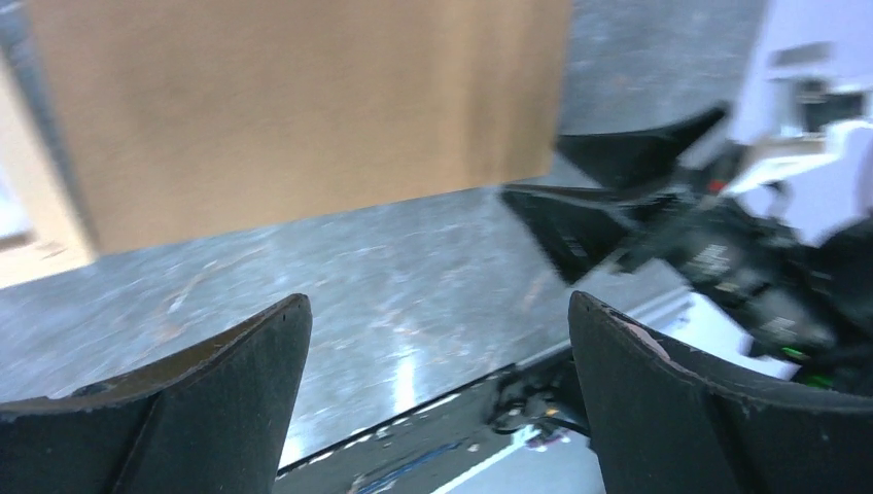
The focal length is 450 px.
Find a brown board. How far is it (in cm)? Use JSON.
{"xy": [258, 112], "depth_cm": 22.4}
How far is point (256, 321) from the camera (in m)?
0.115
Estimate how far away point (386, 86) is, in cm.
26.0
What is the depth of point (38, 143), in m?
0.179
